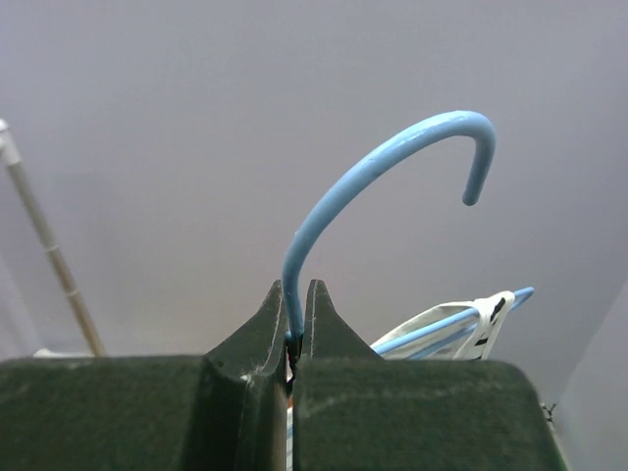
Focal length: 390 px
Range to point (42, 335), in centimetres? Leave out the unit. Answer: 88.1
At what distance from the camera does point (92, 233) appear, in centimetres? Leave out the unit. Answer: 72.7
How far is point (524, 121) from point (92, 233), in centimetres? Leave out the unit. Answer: 76.7
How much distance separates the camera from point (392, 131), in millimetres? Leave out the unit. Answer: 585
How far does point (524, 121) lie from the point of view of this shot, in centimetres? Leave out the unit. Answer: 56.0
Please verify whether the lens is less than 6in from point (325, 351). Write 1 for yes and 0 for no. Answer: 1
